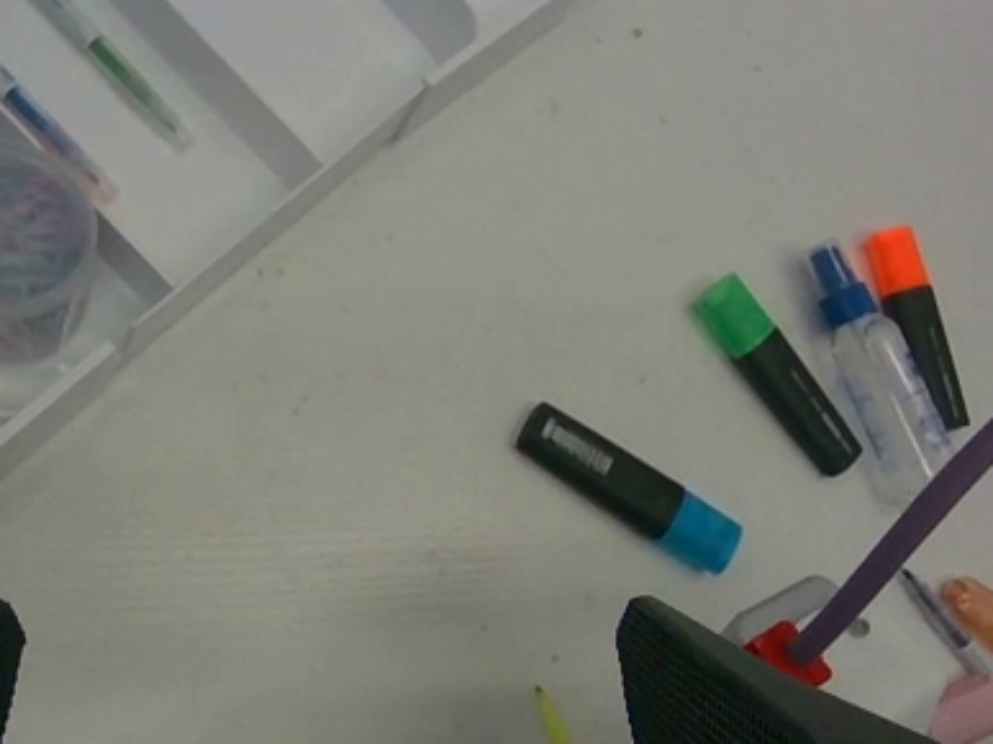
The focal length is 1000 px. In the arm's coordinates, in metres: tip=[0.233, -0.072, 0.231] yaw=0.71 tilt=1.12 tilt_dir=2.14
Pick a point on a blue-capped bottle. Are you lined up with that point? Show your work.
Blue-capped bottle: pixel (878, 373)
Spot straight below the gripper: (150, 717)
Error right in the picture ≈ 0.322 m
Error up in the picture ≈ 0.160 m
Picture right, in the arm's axes = (cos(yaw), sin(yaw)) = (cos(0.71), sin(0.71)) = (0.758, 0.652)
Picture up, in the arm's axes = (-sin(yaw), cos(yaw)) = (-0.652, 0.758)
Move = error right * picture right + error up * picture up = 0.322 * (0.758, 0.652) + 0.160 * (-0.652, 0.758) = (0.140, 0.331) m
Target = tip + move = (0.233, -0.072) + (0.140, 0.331) = (0.373, 0.259) m
Distance to move = sqrt(0.140^2 + 0.331^2) = 0.359 m
Lined up (within 0.02 m)? 0.359 >= 0.02, so no
